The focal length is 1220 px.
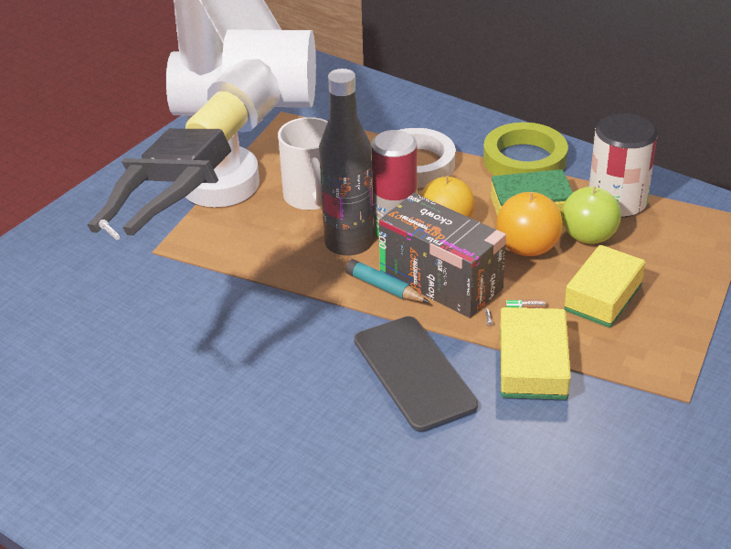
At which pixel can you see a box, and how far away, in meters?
[442,253], 1.346 meters

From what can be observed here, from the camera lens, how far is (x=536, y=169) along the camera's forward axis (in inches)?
61.29

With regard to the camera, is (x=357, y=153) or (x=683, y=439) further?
(x=357, y=153)

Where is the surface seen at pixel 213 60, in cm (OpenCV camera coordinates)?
(-18.1, -25.3, 144.3)

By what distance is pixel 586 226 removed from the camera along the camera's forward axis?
4.706ft

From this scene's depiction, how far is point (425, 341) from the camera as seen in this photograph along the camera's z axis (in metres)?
1.34

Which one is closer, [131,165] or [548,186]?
[131,165]

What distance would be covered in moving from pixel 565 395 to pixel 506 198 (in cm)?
31.6

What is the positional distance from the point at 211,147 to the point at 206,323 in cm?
31.5

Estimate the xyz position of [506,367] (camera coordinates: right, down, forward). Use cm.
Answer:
(14.7, 9.7, 126.6)

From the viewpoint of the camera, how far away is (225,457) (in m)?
1.23

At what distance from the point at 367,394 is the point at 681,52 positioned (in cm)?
75.8

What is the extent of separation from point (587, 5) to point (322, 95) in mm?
409

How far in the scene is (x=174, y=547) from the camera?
1.14m

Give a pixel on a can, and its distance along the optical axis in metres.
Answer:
(624,159), 1.452 metres

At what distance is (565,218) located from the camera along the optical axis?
1.45 metres

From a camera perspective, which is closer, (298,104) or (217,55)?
(298,104)

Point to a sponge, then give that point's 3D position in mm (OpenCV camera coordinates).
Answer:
(534, 353), at (178, 83, 1281)

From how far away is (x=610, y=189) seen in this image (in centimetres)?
148.4

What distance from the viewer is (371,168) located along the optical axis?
142.2cm
